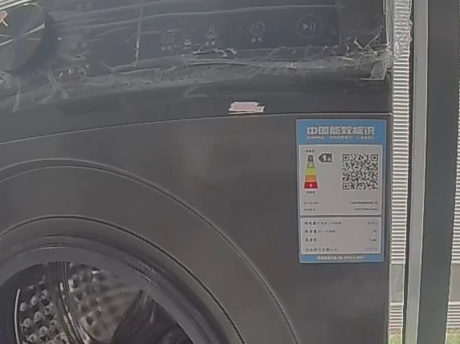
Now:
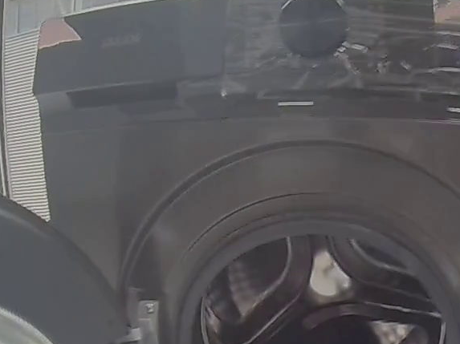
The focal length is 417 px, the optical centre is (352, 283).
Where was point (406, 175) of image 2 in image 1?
[129, 189]
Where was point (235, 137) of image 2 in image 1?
out of view
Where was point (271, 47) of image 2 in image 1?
out of view
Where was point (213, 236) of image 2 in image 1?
out of view
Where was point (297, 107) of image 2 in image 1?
[20, 130]
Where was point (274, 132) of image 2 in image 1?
[7, 158]
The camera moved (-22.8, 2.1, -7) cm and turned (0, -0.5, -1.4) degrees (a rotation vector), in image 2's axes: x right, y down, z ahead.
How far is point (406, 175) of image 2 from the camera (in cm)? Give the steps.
In image 1: (129, 189)
Lens distortion: too large to triangulate
Depth by eye ≈ 38.3 cm
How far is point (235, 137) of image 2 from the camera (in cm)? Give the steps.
In image 1: out of view, so can't triangulate
Depth by eye ≈ 36.9 cm
